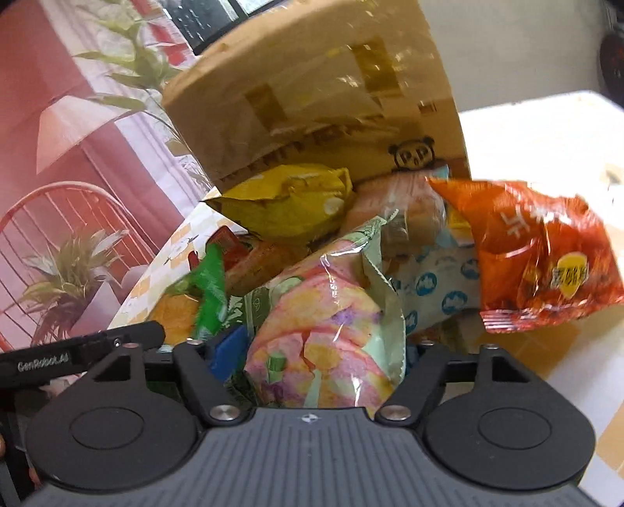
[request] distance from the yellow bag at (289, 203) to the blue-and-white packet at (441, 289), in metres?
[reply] 0.134 m
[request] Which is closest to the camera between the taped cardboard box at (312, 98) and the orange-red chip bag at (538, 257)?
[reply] the orange-red chip bag
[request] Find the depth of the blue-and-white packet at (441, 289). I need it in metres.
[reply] 0.178 m
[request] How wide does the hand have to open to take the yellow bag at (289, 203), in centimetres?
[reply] 7.2 cm
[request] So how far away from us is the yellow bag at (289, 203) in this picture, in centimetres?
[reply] 23.3 cm
